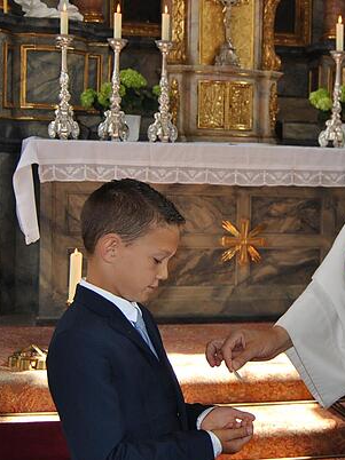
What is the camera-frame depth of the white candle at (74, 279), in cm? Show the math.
Edges: (74, 248), (72, 302)
Physical size parallel to the image plane ≈ 22.5 cm
Size in the image = sqrt((74 - 72)^2 + (302 - 248)^2) = 54 px
Focal length ≈ 1010 px
Depth = focal length * physical size / size in the image = 1010 * 22.5 / 54 = 420.8 cm
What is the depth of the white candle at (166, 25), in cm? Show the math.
Edges: (166, 6), (165, 41)
Physical size parallel to the image plane ≈ 23.4 cm
Size in the image = sqrt((166 - 165)^2 + (41 - 6)^2) = 35 px
Depth = focal length * physical size / size in the image = 1010 * 23.4 / 35 = 675.3 cm
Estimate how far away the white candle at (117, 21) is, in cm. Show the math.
Edges: (118, 4), (118, 39)
Physical size parallel to the image plane ≈ 21.9 cm
Size in the image = 39 - 4 = 35 px
Depth = focal length * physical size / size in the image = 1010 * 21.9 / 35 = 632.0 cm
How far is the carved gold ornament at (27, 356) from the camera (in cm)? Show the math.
Edges: (8, 359), (47, 357)
Physical size parallel to the image plane ≈ 21.0 cm
Size in the image = sqrt((47 - 8)^2 + (359 - 357)^2) = 39 px
Depth = focal length * physical size / size in the image = 1010 * 21.0 / 39 = 543.8 cm
